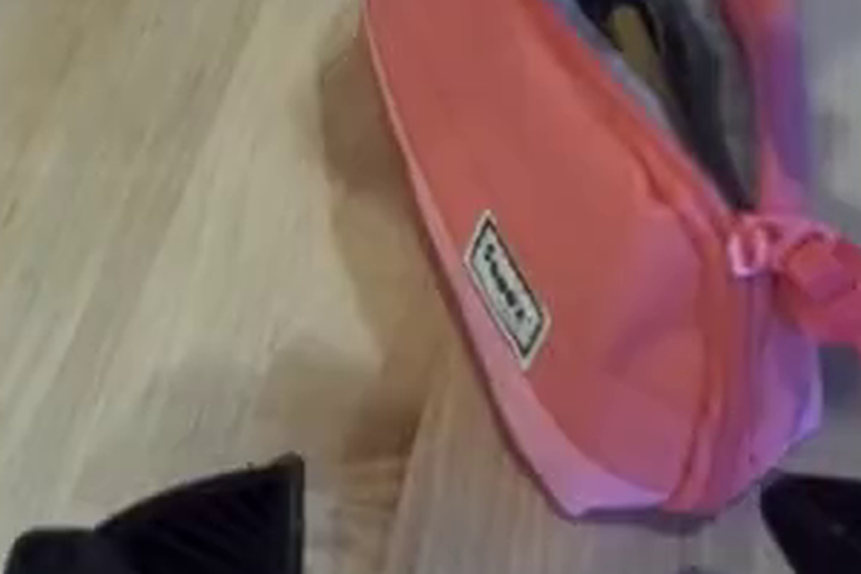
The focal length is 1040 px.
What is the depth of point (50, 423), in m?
0.30
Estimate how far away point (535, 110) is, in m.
0.23
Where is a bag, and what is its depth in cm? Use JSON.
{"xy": [595, 101], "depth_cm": 21.5}
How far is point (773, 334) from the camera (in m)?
0.21
